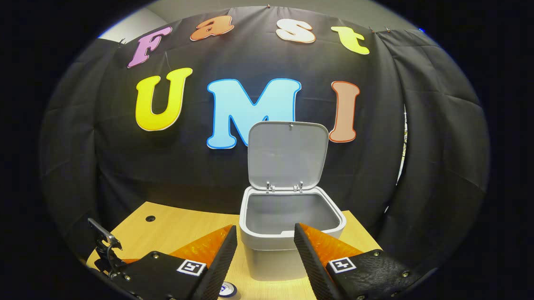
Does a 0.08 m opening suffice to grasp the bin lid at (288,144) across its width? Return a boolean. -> False
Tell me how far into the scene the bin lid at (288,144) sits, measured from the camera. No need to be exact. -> 34 cm.
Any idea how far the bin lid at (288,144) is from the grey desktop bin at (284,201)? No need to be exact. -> 18 cm.
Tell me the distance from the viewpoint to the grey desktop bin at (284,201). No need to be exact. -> 40 cm.
